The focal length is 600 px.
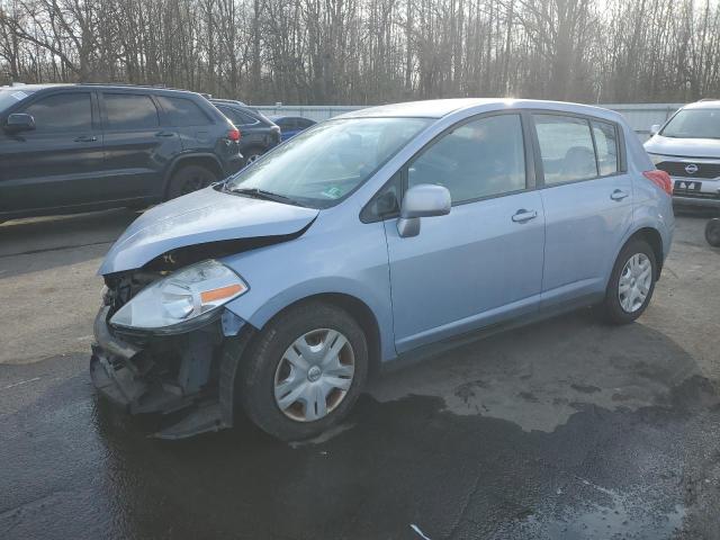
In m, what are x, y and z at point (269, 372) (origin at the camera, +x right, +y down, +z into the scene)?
(-0.43, 0.49, 2.89)

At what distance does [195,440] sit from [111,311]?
857 mm

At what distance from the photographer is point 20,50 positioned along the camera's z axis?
95.4 feet

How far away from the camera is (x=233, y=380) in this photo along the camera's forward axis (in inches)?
111

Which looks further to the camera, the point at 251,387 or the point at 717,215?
the point at 717,215

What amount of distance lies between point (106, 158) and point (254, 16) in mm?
30764

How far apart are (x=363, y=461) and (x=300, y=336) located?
0.69 meters

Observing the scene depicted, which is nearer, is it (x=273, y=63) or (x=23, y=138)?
(x=23, y=138)

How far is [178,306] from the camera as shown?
2.79m

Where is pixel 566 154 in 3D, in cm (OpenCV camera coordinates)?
(146, -82, 425)

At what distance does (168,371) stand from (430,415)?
1.45 metres

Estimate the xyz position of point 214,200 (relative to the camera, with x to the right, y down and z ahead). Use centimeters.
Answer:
(-91, -43, 377)

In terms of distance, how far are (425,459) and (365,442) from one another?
33 centimetres

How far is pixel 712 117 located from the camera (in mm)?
10469

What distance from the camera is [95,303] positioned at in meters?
5.23

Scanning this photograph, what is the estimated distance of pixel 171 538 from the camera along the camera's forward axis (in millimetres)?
2455

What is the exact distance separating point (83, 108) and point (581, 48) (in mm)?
28939

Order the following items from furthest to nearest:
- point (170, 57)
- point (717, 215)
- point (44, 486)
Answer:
point (170, 57) → point (717, 215) → point (44, 486)

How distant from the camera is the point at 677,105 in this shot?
63.4ft

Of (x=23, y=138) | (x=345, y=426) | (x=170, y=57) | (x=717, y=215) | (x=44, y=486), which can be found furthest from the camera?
(x=170, y=57)

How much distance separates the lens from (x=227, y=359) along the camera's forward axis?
2852 millimetres

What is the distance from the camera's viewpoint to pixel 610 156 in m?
4.57
